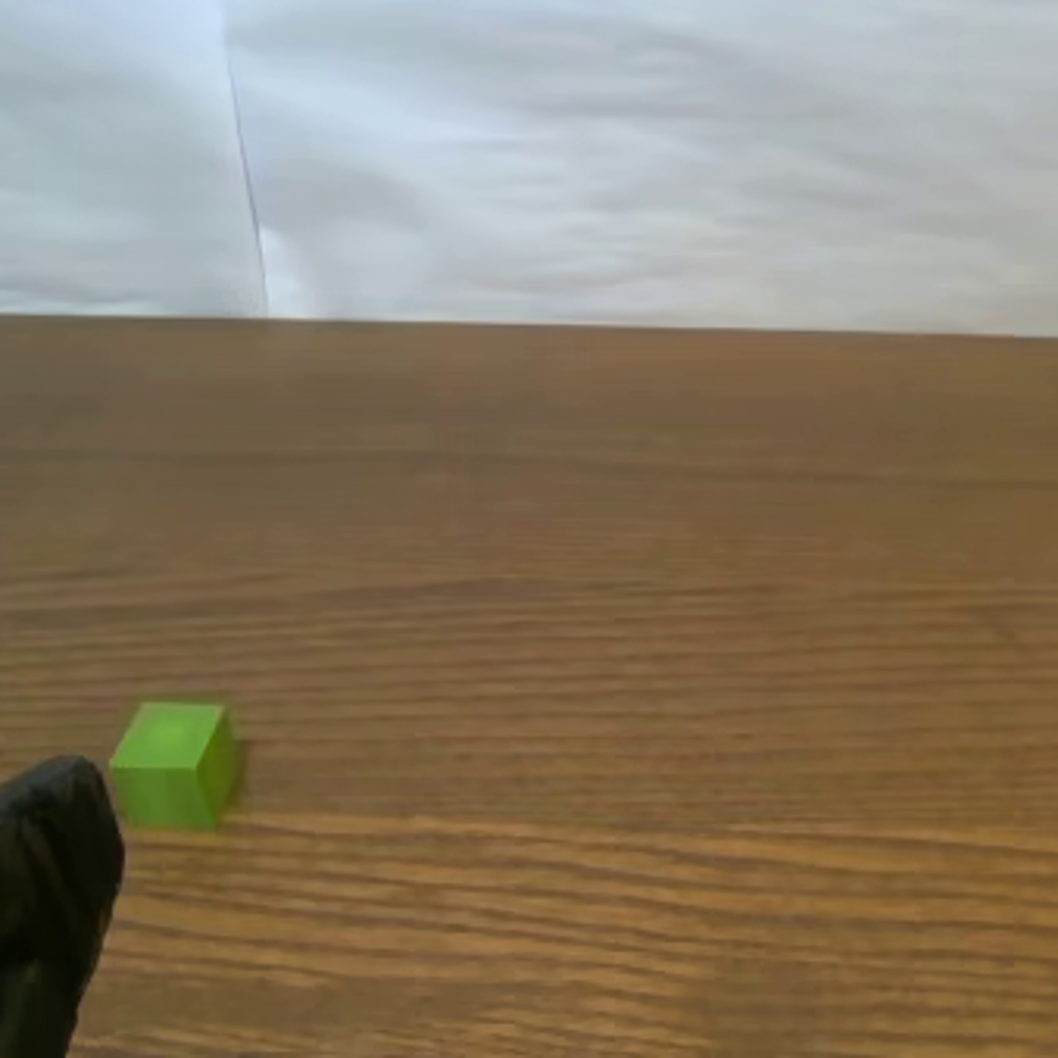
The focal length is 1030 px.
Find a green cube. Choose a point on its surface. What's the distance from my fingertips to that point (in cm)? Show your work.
Where the fingertips would meet: pixel (613, 821), depth ≈ 9.9 cm
Green cube: pixel (176, 763), depth ≈ 30.3 cm
Forward = object depth − fingertip depth = 30.3 − 9.9 = 20.4 cm
Right of the fingertips ≈ -12.9 cm
Down from the fingertips ≈ 4.6 cm
Distance = √(forward² + right² + down²) = √(20.4² + (-12.9)² + 4.6²) = 24.6 cm
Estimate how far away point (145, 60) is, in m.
0.567
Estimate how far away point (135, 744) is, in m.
0.309
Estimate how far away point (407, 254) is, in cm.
62.4
